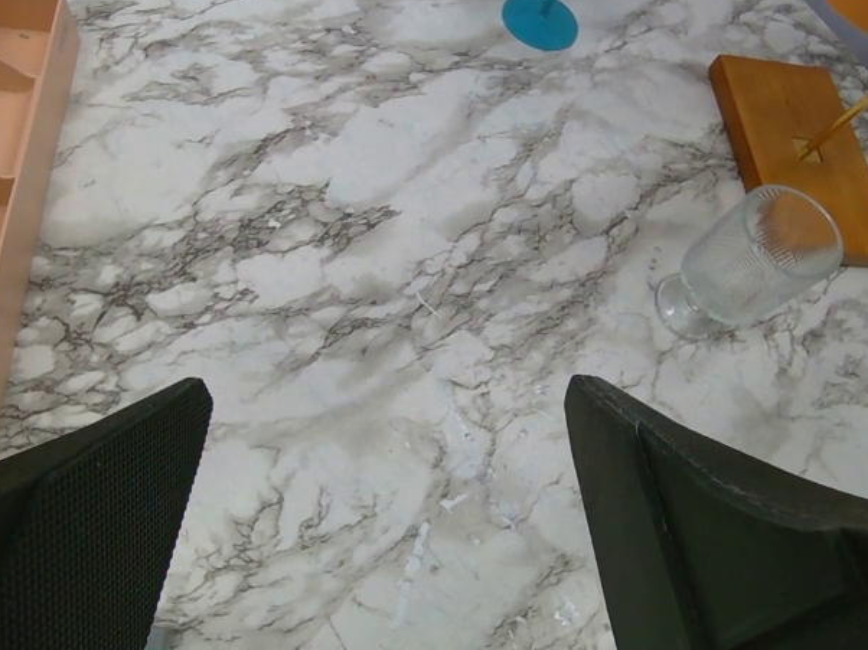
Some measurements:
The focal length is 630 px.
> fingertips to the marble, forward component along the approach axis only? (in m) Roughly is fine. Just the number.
0.27
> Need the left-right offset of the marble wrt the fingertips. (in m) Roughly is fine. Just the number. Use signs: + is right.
-0.02
